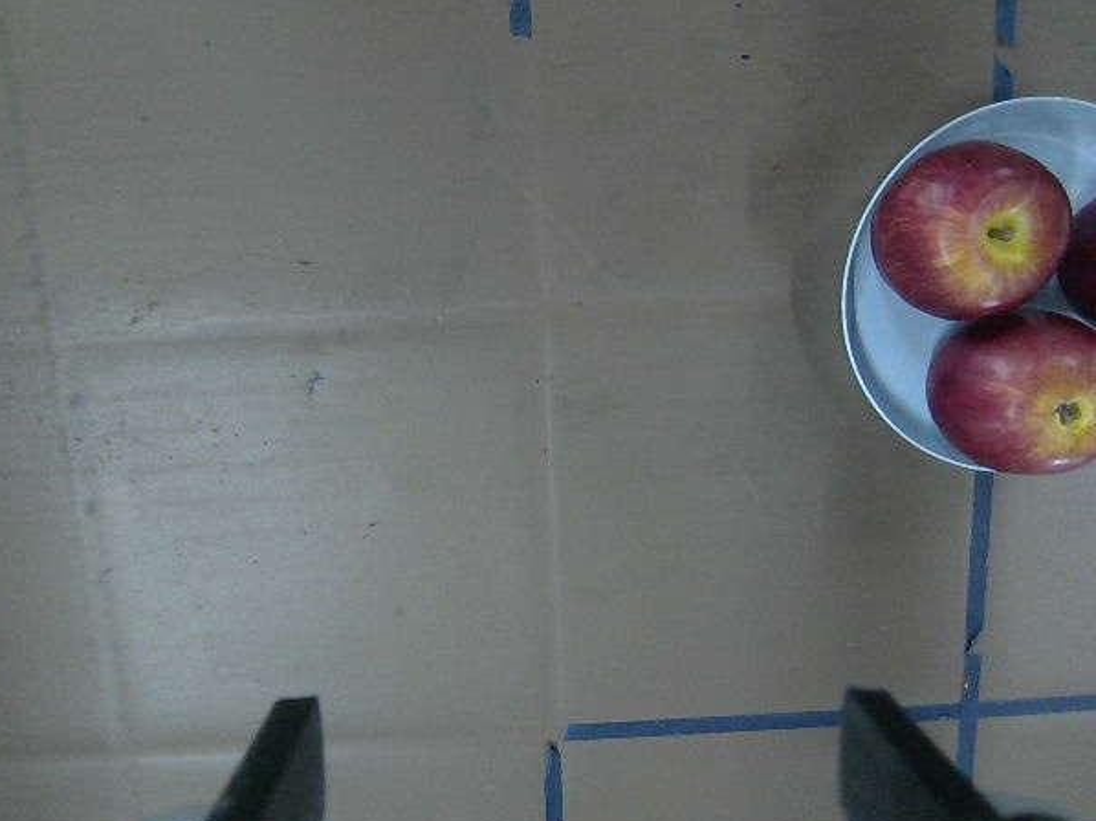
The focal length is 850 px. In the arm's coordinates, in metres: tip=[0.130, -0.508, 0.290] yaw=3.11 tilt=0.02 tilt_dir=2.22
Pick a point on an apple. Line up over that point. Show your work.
Apple: pixel (972, 224)
Going straight down, the gripper lands at: (532, 451)
Gap right in the image ≈ 0.186 m
Gap up in the image ≈ 0.107 m
Image right, in the arm's axes = (cos(yaw), sin(yaw)) = (cos(3.11), sin(3.11)) = (-1.000, 0.032)
Image up, in the arm's axes = (-sin(yaw), cos(yaw)) = (-0.032, -1.000)
Move = gap right × image right + gap up × image up = 0.186 × (-1.000, 0.032) + 0.107 × (-0.032, -1.000) = (-0.189, -0.101) m
Goal = tip + move = (0.130, -0.508) + (-0.189, -0.101) = (-0.059, -0.609) m
Length of the move = √((-0.189)² + (-0.101)²) = 0.214 m
Lined up to begin with (within 0.02 m)? 0.214 ≥ 0.02, so no
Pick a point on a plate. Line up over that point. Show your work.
Plate: pixel (889, 338)
Going straight down, the gripper lands at: (532, 451)
Gap right in the image ≈ 0.182 m
Gap up in the image ≈ 0.057 m
Image right, in the arm's axes = (cos(yaw), sin(yaw)) = (cos(3.11), sin(3.11)) = (-1.000, 0.032)
Image up, in the arm's axes = (-sin(yaw), cos(yaw)) = (-0.032, -1.000)
Move = gap right × image right + gap up × image up = 0.182 × (-1.000, 0.032) + 0.057 × (-0.032, -1.000) = (-0.184, -0.051) m
Goal = tip + move = (0.130, -0.508) + (-0.184, -0.051) = (-0.054, -0.559) m
Length of the move = √((-0.184)² + (-0.051)²) = 0.191 m
Lined up to begin with (within 0.02 m)? 0.191 ≥ 0.02, so no
